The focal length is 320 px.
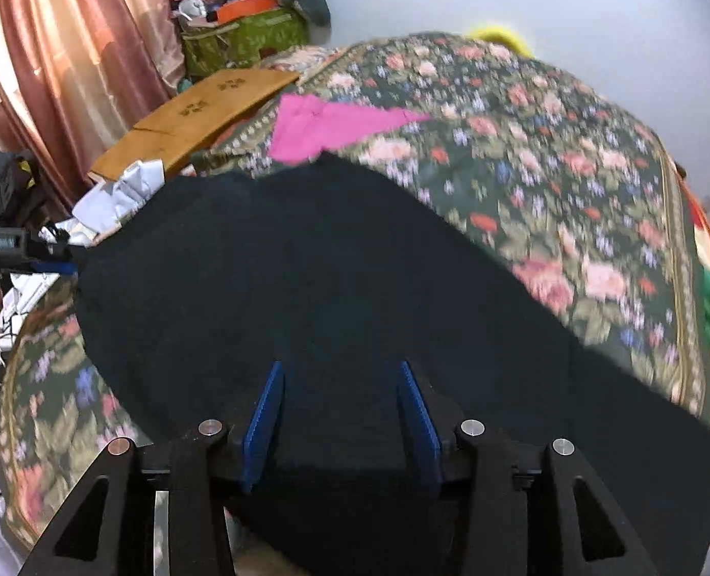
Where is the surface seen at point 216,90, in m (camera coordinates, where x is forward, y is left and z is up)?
(0.645, 0.351, 0.515)

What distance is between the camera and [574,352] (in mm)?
162

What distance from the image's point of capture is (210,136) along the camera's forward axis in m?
0.533

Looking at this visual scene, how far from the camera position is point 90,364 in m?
0.129

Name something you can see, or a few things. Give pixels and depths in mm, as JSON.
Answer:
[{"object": "green bag", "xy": [246, 41], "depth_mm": 1055}]

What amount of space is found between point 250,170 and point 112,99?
4.615 feet

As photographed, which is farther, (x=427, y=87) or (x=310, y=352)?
(x=427, y=87)

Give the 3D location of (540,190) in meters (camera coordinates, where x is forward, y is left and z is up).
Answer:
(0.287, -0.201, 0.105)

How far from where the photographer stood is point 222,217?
225mm

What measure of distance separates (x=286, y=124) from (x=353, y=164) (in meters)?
0.258

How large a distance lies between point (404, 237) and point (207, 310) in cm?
13.2

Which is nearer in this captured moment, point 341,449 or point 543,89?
point 341,449

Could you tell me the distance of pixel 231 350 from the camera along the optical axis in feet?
0.490

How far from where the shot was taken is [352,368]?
0.145 meters

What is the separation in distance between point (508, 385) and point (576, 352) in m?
0.064

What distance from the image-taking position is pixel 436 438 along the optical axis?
0.241 ft

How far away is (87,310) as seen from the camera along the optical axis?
0.163 m

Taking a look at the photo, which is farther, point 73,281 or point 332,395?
point 73,281
